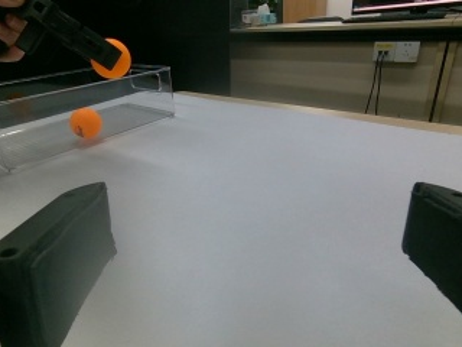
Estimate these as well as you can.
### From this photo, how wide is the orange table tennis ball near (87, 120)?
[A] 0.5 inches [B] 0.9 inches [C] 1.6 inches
C

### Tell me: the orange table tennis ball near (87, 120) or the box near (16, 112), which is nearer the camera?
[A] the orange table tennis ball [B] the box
B

